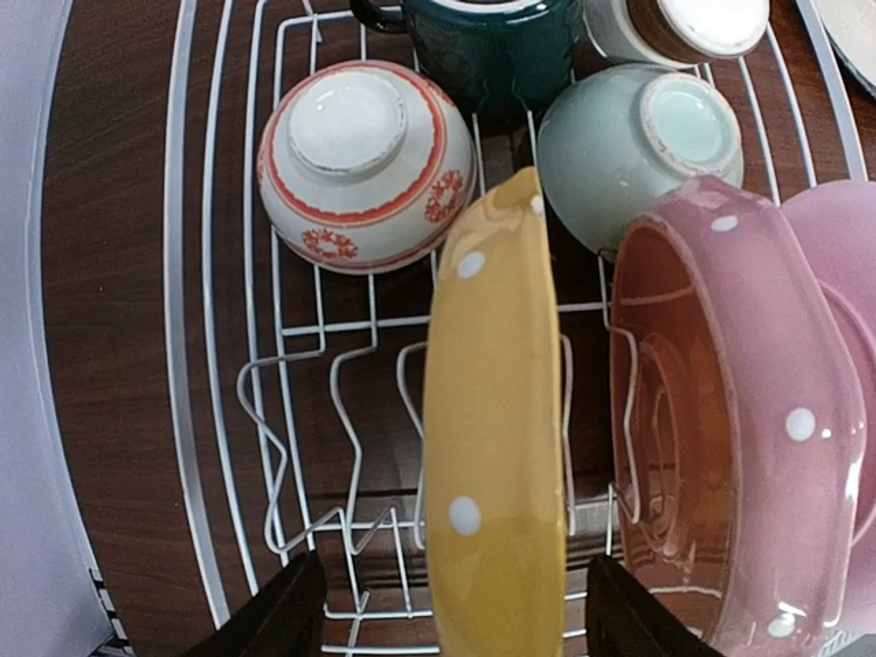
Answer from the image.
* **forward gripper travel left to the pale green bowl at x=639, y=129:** 13.1 cm
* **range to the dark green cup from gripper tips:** 19.3 cm
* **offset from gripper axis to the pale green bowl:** 7.9 cm to the right, 9.9 cm up
